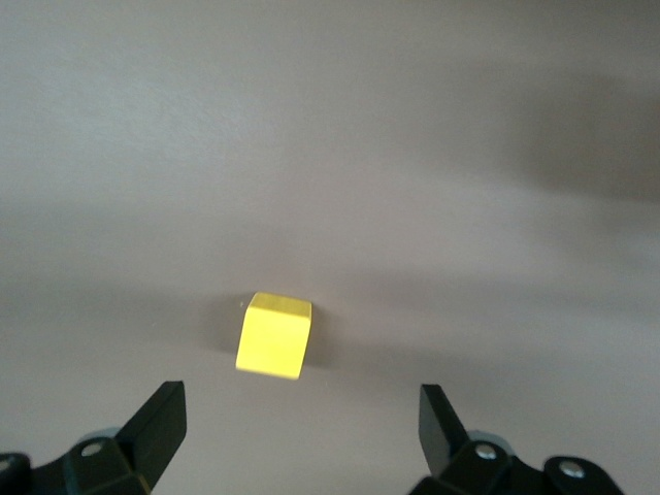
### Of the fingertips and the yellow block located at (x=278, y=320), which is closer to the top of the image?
the yellow block located at (x=278, y=320)

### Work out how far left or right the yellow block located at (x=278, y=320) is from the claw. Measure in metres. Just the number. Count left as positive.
0.029

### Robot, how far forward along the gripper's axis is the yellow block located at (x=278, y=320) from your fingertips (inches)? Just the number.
5.6

